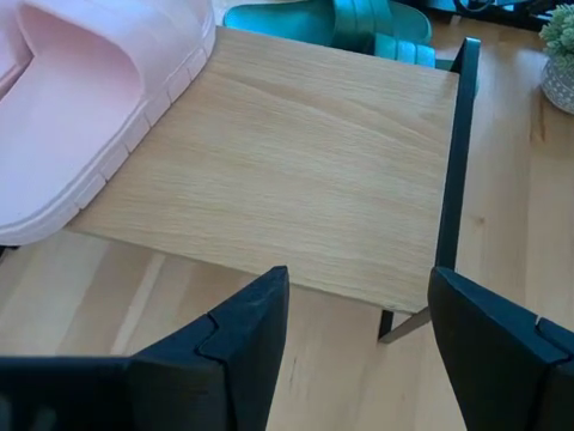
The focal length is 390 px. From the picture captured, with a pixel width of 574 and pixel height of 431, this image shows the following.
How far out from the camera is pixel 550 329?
6.6 centimetres

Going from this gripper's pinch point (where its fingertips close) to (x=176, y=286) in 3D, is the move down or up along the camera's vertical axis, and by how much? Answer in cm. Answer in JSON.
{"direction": "down", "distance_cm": 4.9}

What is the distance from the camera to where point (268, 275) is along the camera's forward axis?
0.325 feet

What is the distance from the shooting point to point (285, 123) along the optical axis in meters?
0.29

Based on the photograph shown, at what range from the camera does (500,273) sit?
370 mm

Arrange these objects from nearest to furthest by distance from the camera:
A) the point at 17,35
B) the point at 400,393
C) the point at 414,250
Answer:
the point at 414,250
the point at 17,35
the point at 400,393

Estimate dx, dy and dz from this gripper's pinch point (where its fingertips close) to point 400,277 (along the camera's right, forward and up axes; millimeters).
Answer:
(47, 121, -17)

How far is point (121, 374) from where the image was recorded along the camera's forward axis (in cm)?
3.6

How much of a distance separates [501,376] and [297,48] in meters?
0.30

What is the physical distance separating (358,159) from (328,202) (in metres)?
0.04

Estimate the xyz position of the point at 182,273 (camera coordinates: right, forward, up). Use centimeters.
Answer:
(-10.2, 39.5, -5.7)

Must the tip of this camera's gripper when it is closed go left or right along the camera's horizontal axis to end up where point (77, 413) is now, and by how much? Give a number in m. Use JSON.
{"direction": "left", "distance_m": 0.041}

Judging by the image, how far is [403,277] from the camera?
228 mm

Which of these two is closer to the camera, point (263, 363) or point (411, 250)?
point (263, 363)

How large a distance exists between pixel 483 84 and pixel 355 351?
36.5 centimetres

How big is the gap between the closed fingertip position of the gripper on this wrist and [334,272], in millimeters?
128

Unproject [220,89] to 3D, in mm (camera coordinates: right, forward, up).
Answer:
(-50, 304, 97)

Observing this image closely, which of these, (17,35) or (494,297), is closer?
(494,297)

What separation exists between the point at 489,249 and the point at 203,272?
292 mm

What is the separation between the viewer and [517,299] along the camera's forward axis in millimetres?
359

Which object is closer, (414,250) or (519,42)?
(414,250)

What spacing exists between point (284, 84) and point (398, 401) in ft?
0.94

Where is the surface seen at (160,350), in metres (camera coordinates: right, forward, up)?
(-0.020, 0.064, -0.021)

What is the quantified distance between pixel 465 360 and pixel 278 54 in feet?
0.95

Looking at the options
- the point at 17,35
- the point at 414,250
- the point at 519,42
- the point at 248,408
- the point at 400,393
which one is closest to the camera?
the point at 248,408

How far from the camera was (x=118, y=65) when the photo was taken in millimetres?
267

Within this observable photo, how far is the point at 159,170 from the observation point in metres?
0.28
